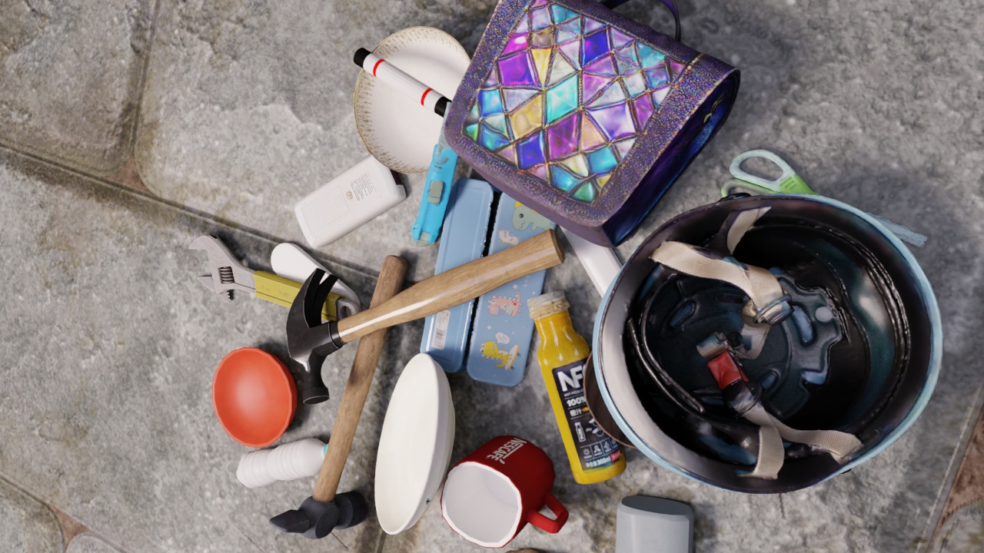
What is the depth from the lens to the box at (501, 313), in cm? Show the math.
Edge pixels: (487, 182), (446, 371)
True span parallel to the image plane ≈ 20.1 cm
Span in the image = √((487 - 446)² + (371 - 182)²) = 193 px
Focal length ≈ 710 px
Distance = focal length · true span / span in the image = 710 · 20.1 / 193 = 73.9 cm
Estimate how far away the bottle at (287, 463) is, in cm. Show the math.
Edge pixels: (235, 472), (325, 454)
True span parallel to the image plane ≈ 11.0 cm
Span in the image = √((325 - 235)² + (472 - 454)²) = 92 px
Distance = focal length · true span / span in the image = 710 · 11.0 / 92 = 84.9 cm
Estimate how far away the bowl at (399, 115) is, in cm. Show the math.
Edge pixels: (434, 27), (381, 164)
True span parallel to the image plane ≈ 15.3 cm
Span in the image = √((434 - 381)² + (164 - 27)²) = 147 px
Distance = focal length · true span / span in the image = 710 · 15.3 / 147 = 73.9 cm
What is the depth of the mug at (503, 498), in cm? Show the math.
Edge pixels: (441, 509), (566, 509)
True span parallel to the image plane ≈ 12.5 cm
Span in the image = 566 - 441 = 125 px
Distance = focal length · true span / span in the image = 710 · 12.5 / 125 = 71.0 cm
